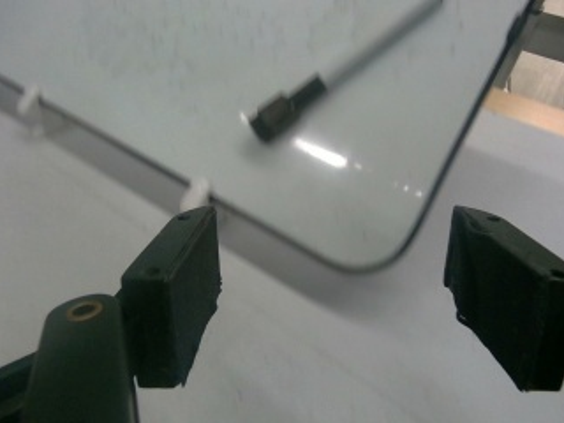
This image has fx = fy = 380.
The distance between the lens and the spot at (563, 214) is twenty-seven centimetres.
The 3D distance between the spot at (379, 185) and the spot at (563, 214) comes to seventeen centimetres.
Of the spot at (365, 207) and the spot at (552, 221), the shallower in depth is the spot at (365, 207).
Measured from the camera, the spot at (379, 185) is nineteen centimetres away.
